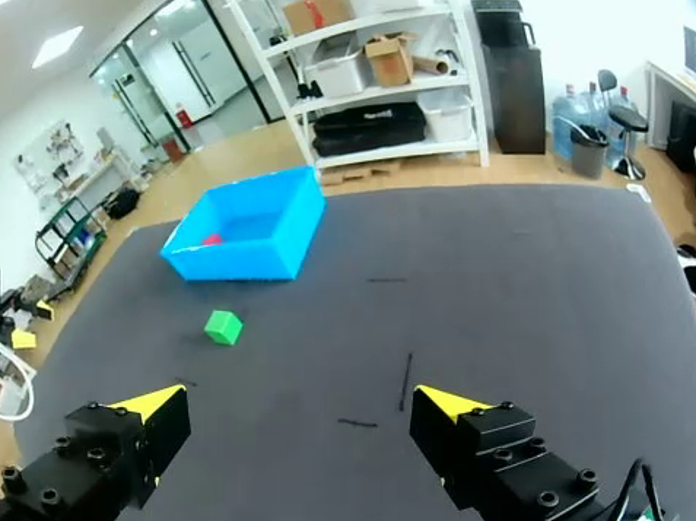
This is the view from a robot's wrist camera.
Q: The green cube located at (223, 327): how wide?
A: 46 mm.
